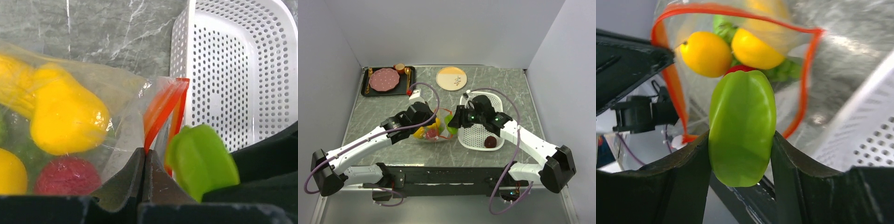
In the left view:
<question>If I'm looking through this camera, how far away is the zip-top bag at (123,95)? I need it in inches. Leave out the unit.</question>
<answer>14.3</answer>
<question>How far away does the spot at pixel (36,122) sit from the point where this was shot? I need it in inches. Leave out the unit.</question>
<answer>9.8</answer>
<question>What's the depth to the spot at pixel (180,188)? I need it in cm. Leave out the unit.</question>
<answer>8.7</answer>
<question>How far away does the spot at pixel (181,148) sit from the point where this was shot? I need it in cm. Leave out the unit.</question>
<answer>19.7</answer>
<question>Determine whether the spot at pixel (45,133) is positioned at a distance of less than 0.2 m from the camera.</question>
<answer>no</answer>
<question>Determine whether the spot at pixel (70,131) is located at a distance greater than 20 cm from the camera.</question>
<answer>yes</answer>
